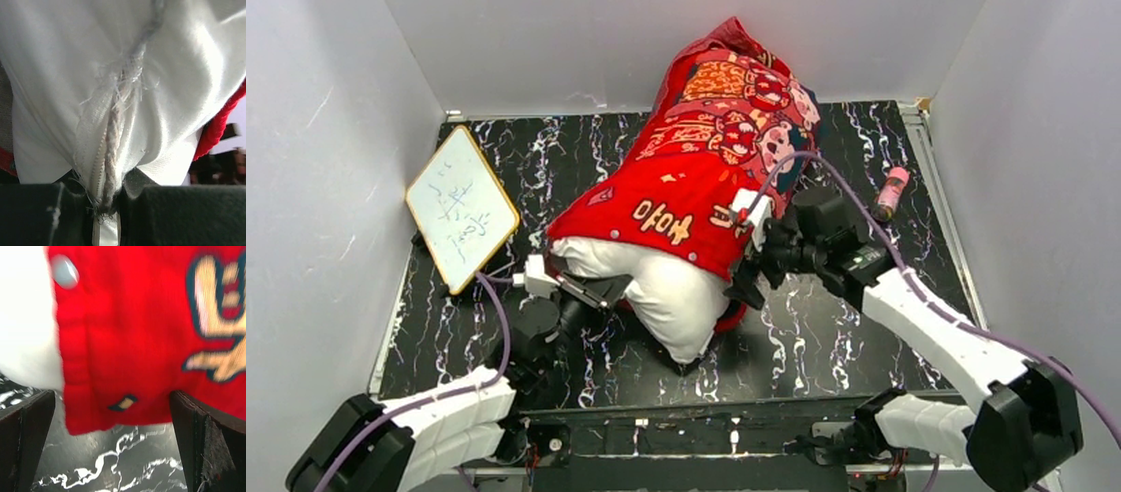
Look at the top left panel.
estimated depth of the pillow at (x=191, y=71) (mm) ... 100
point (x=120, y=48) → the pillow at (x=191, y=71) length (mm) ... 37
camera-to-point (x=201, y=60) distance (mm) ... 99
